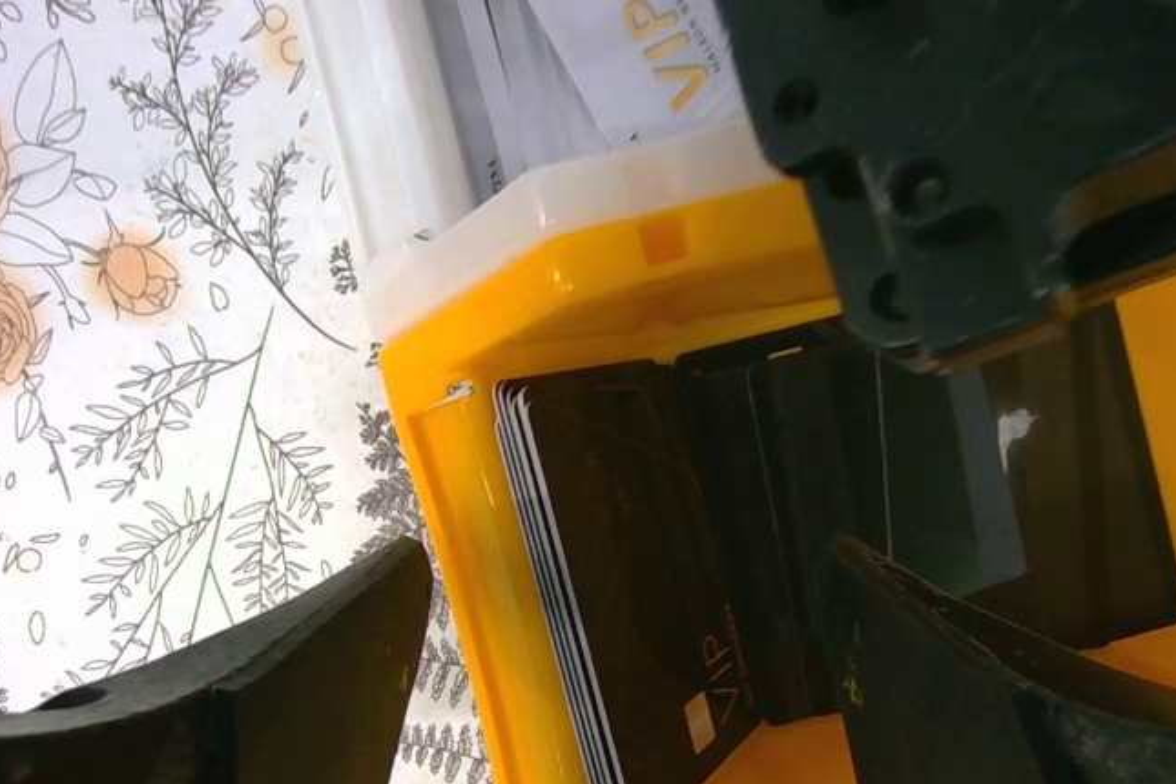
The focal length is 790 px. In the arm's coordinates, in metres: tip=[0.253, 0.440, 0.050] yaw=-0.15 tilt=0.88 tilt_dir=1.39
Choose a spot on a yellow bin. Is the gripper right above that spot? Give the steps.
Yellow bin: pixel (642, 254)
Where the gripper would land: (620, 538)
Error right in the picture ≈ 0.003 m
Error up in the picture ≈ 0.048 m
Picture right, in the arm's axes = (cos(yaw), sin(yaw)) = (cos(-0.15), sin(-0.15)) = (0.989, -0.149)
Picture up, in the arm's axes = (-sin(yaw), cos(yaw)) = (0.149, 0.989)
Move = error right * picture right + error up * picture up = 0.003 * (0.989, -0.149) + 0.048 * (0.149, 0.989) = (0.010, 0.047) m
Target = tip + move = (0.253, 0.440) + (0.010, 0.047) = (0.263, 0.487) m
Distance to move = sqrt(0.010^2 + 0.047^2) = 0.048 m
Lined up (within 0.02 m)? 0.048 >= 0.02, so no
